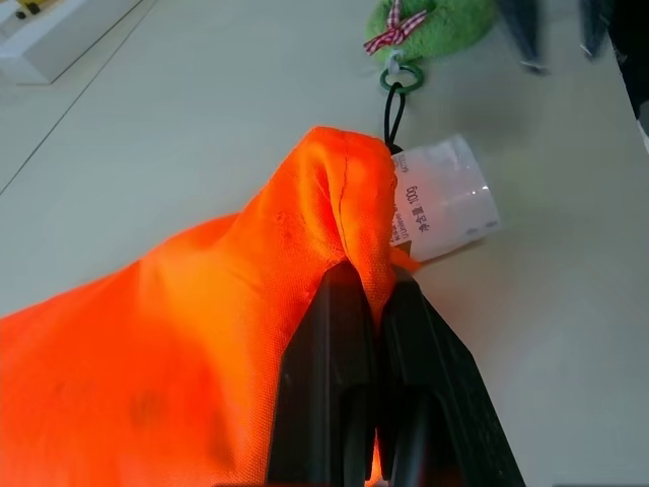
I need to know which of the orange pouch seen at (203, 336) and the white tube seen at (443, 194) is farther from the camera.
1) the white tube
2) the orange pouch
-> 1
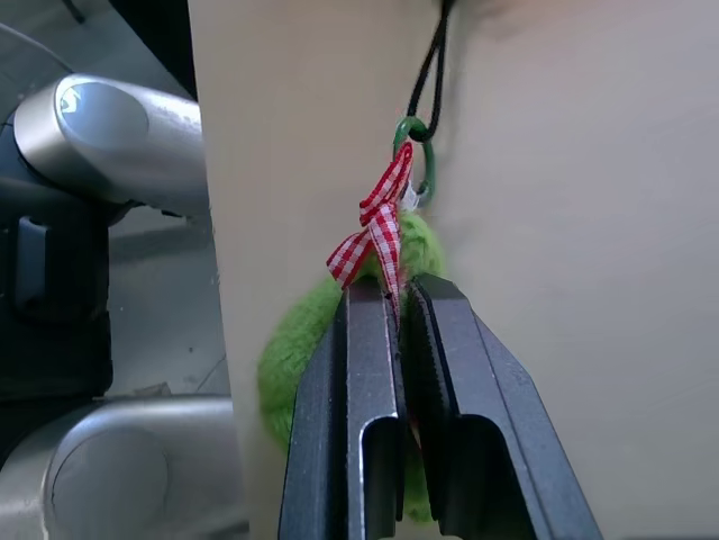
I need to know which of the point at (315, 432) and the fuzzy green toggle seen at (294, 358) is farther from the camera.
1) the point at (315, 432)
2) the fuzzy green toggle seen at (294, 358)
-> 2
